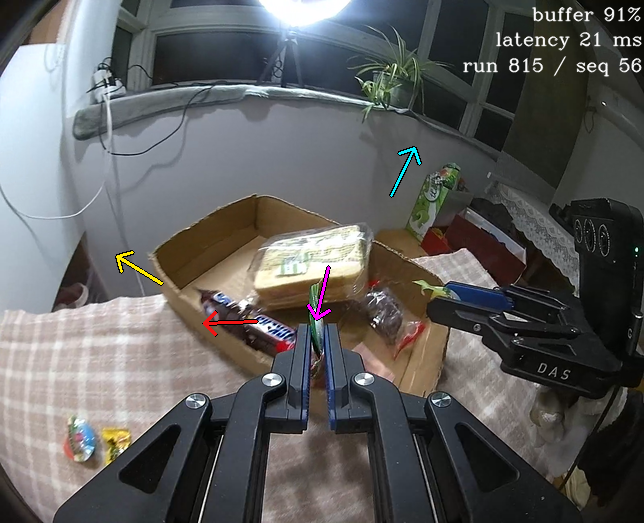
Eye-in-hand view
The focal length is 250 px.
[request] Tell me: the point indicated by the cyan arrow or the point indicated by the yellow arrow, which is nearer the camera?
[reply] the point indicated by the yellow arrow
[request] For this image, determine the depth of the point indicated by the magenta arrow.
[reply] 124 millimetres
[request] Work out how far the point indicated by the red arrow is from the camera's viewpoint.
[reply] 172 millimetres
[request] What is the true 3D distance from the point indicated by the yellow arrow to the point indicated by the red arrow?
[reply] 628 millimetres
